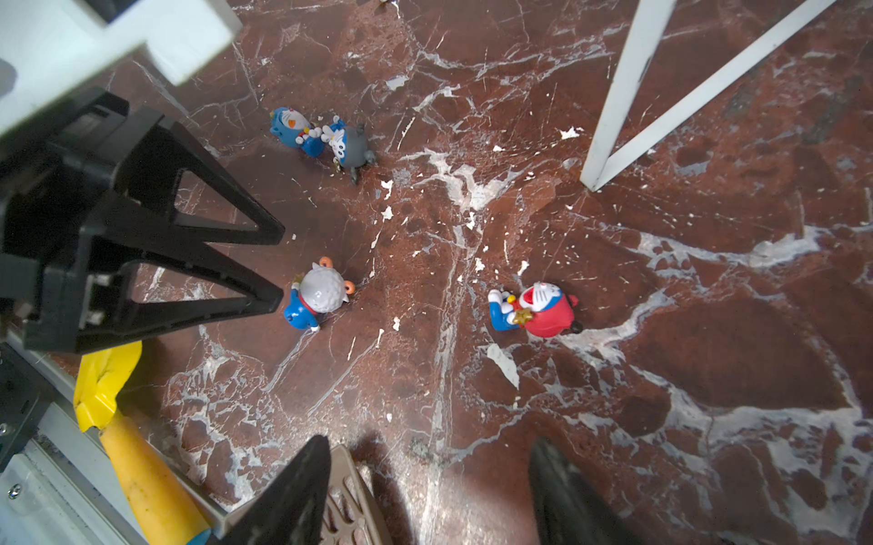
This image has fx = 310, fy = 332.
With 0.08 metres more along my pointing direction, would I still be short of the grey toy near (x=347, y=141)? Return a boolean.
true
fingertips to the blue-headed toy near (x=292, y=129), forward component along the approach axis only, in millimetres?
about 225 millimetres
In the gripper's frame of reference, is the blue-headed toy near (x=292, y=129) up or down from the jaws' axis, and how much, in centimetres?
up: 7.3 centimetres
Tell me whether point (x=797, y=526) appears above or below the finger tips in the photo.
below
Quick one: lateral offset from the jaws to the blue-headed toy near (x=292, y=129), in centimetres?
left: 10.9 centimetres
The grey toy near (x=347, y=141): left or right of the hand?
left
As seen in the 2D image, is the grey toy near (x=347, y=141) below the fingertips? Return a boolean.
false
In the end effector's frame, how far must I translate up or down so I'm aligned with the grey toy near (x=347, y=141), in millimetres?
up: 67 millimetres
